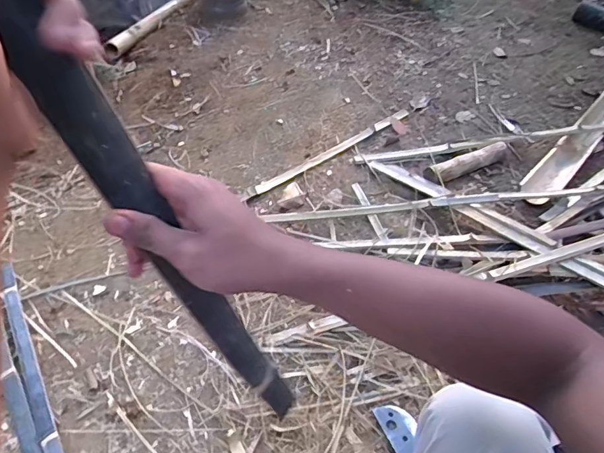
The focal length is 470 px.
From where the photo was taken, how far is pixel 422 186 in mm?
1351

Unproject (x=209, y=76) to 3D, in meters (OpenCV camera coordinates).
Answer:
(-0.383, -0.622, 1.955)

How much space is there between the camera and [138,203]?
0.326 metres

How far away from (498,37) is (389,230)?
4.987ft

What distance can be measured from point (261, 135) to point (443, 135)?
62.1cm

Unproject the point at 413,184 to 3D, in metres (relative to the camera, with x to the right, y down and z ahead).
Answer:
(0.326, -0.124, 1.376)

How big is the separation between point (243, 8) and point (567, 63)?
1.499 meters

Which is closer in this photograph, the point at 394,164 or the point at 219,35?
the point at 394,164

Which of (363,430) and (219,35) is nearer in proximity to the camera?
(363,430)

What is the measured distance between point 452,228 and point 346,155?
0.432m

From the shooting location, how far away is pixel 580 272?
1028 mm

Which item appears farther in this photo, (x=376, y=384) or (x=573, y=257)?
(x=573, y=257)

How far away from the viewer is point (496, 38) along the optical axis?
2.236 metres

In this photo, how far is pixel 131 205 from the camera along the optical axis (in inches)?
12.69

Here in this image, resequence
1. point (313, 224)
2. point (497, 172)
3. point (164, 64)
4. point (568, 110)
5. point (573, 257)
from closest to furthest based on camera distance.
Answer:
point (573, 257)
point (313, 224)
point (497, 172)
point (568, 110)
point (164, 64)

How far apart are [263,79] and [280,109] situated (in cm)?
26.3

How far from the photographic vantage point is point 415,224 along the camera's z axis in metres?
1.283

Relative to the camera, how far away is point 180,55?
2073 mm

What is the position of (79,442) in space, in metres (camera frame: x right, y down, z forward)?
(-0.412, 0.401, 0.880)

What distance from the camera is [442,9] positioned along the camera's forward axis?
249.3 cm

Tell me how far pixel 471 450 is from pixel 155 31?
2246 millimetres

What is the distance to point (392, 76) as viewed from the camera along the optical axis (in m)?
1.967

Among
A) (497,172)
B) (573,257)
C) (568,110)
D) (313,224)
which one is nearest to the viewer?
(573,257)
